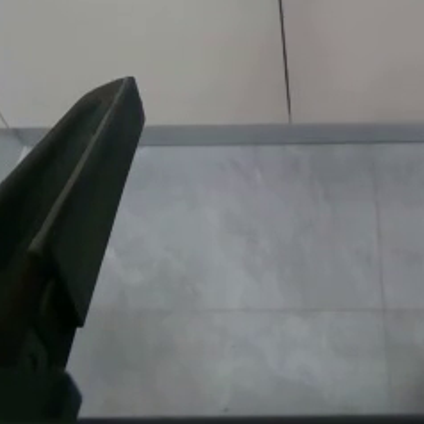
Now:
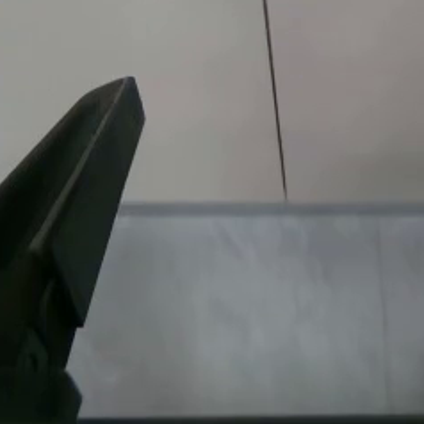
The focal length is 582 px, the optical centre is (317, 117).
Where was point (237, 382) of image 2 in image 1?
[247, 284]
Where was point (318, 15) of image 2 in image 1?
out of view
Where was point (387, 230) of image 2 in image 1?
[381, 160]
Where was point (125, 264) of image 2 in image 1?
[144, 190]
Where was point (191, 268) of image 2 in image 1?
[204, 192]
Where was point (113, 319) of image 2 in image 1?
[135, 235]
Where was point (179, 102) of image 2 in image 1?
[198, 22]
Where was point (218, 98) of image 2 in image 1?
[232, 18]
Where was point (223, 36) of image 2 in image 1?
out of view
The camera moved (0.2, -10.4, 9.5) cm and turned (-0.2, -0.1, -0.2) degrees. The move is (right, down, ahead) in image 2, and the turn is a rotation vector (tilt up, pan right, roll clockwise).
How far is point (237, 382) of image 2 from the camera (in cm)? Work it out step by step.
In image 1: (247, 284)
Lens distortion: small
Corrected for the turn = (247, 284) rotated by (0.2, 0.1, 0.2) degrees = (248, 282)
Disparity in y = 282 - 382 = -100 px
Pixels from centre = 282 - 117 = 165 px
Depth = (focal length * move down - pixels from centre * move ahead) / disparity = (582 * (-10.4) - 165 * 9.5) / (-100) = (-6052.8 - 1567.5) / (-100) = -7620.3 / (-100) = 76.2 cm
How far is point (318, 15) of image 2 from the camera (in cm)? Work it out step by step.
In image 1: out of view, so can't triangulate
Estimated depth ~ 52.6 cm
